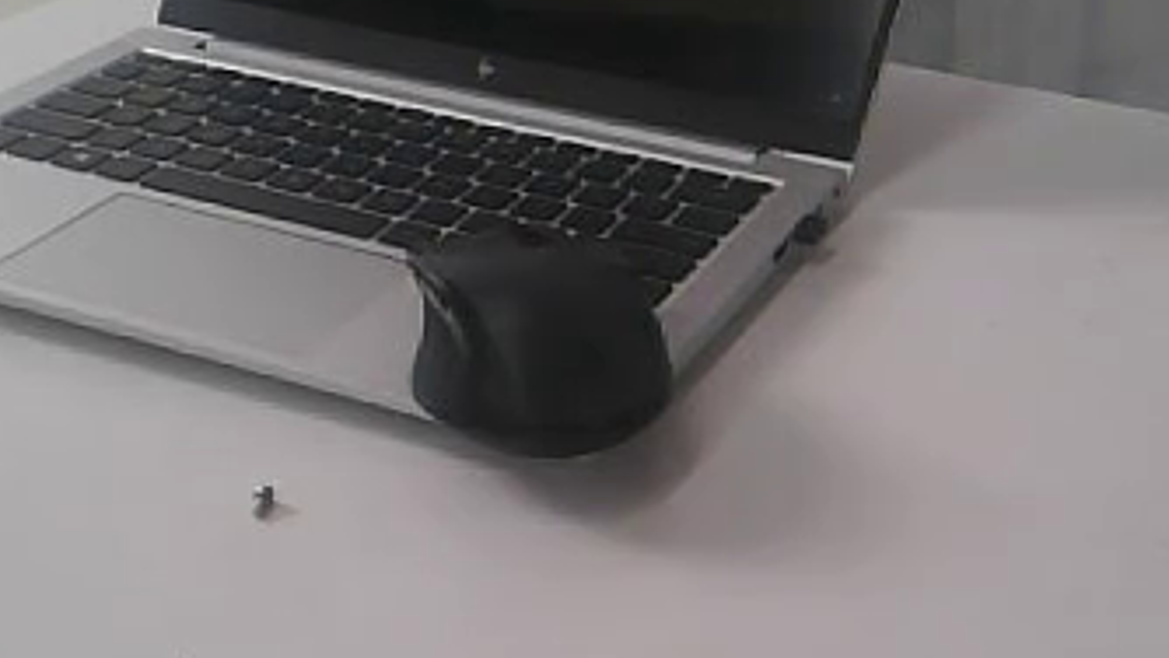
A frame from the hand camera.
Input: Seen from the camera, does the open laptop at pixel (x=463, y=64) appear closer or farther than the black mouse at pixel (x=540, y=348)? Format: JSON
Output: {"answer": "farther"}
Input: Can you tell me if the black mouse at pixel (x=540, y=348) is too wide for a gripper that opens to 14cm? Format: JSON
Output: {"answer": false}
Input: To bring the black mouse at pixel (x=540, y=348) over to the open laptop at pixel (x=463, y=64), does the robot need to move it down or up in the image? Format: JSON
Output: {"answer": "up"}
